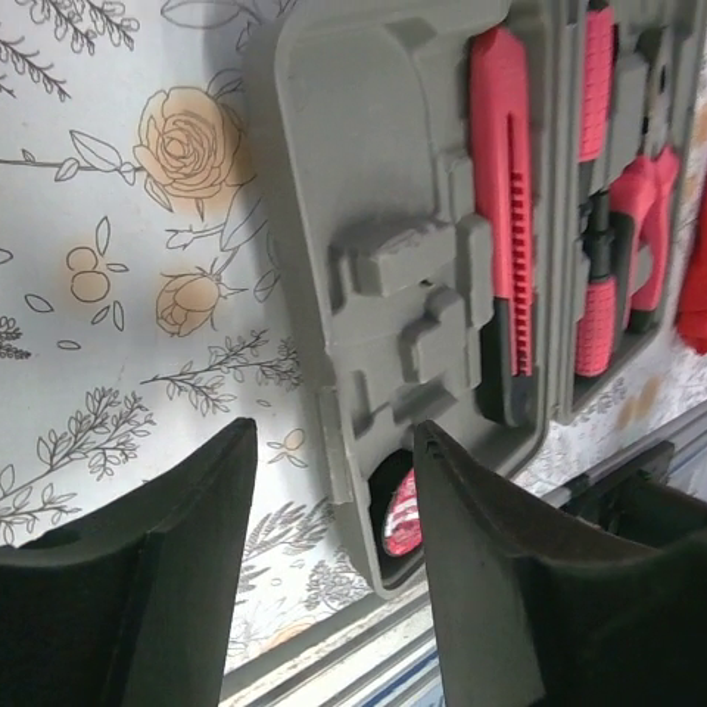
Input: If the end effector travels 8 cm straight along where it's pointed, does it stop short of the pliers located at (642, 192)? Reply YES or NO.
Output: YES.
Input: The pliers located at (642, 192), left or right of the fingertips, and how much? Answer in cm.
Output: right by 14.2
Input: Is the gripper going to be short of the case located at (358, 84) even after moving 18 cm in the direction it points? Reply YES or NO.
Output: NO.
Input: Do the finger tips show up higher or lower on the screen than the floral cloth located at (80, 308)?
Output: Lower.
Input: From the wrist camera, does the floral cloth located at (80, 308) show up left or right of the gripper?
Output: left
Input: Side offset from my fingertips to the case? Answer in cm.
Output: right by 0.7
